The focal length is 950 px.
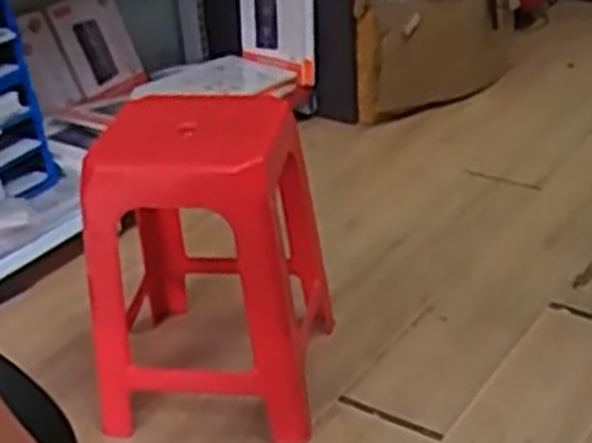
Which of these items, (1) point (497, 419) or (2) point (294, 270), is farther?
(2) point (294, 270)

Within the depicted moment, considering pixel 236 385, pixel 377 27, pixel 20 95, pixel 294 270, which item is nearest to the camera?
pixel 236 385

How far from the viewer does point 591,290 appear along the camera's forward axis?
5.551ft

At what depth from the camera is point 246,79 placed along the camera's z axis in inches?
93.31

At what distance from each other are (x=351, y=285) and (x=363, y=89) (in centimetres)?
70.4

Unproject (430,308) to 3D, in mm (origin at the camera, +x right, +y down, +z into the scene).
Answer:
(240, 156, 1693)

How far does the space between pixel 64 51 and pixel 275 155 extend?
93.7 centimetres

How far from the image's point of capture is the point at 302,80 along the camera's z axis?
231.2 cm

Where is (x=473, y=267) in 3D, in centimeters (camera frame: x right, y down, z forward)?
(36.0, 9.4, 191.5)

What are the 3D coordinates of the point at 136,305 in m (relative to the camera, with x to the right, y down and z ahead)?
(-0.261, 0.139, 1.589)

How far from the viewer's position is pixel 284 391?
1.39 m

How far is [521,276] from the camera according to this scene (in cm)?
183.1

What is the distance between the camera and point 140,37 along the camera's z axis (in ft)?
8.40

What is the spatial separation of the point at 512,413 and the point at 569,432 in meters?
0.09

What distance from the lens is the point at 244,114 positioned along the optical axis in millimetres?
1311

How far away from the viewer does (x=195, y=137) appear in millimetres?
1341

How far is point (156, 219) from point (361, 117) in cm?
82.2

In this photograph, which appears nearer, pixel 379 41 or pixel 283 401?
pixel 283 401

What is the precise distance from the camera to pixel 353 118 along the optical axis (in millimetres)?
2335

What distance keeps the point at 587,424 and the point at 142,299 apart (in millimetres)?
751

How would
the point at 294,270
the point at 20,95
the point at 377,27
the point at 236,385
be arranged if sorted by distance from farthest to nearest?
the point at 377,27
the point at 20,95
the point at 294,270
the point at 236,385

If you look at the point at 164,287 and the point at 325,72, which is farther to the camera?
the point at 325,72

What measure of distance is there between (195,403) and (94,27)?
1.10 m
